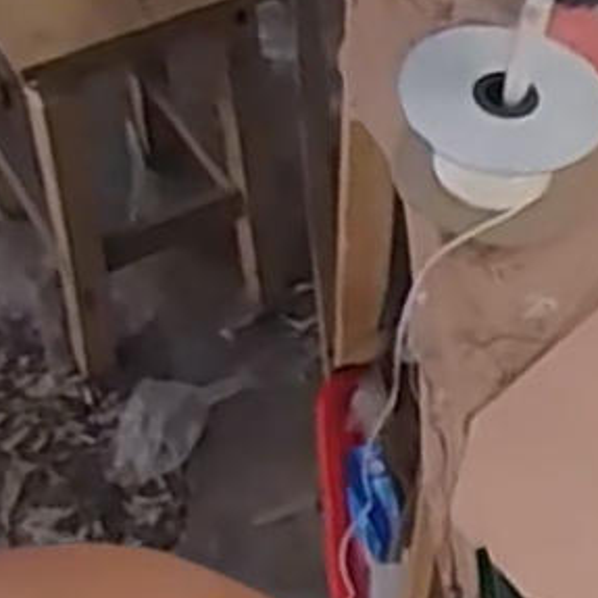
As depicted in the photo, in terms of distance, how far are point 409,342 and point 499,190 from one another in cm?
8.2

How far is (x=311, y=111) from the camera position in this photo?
1.726m

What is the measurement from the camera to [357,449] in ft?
3.671

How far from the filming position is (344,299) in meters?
1.108

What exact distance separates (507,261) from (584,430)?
98 millimetres

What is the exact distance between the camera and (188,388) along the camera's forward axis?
1423 mm

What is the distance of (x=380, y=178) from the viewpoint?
3.332 feet

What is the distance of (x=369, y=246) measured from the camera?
1070mm

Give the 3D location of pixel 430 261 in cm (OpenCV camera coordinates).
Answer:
(5.8, -1.7, 61.1)

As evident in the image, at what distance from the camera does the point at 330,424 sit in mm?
1156

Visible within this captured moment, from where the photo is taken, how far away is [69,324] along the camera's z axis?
4.764 feet

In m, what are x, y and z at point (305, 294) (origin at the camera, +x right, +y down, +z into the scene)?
(0.008, -0.004, 1.510)

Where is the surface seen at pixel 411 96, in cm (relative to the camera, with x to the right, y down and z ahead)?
(4.9, -8.7, 59.3)

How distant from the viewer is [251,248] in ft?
4.782
